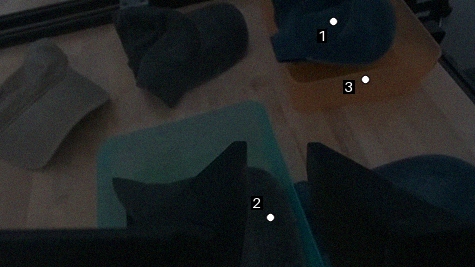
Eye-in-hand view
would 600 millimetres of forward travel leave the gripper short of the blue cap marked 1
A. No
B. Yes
A.
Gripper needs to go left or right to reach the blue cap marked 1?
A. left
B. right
B.
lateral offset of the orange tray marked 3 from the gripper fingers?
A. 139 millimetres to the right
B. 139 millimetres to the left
A.
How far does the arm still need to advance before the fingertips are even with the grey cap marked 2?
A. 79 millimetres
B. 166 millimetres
B.
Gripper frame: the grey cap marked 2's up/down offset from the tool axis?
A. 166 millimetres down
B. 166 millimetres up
A.
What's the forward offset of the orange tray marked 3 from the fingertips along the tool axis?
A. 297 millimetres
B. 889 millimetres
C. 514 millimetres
A.
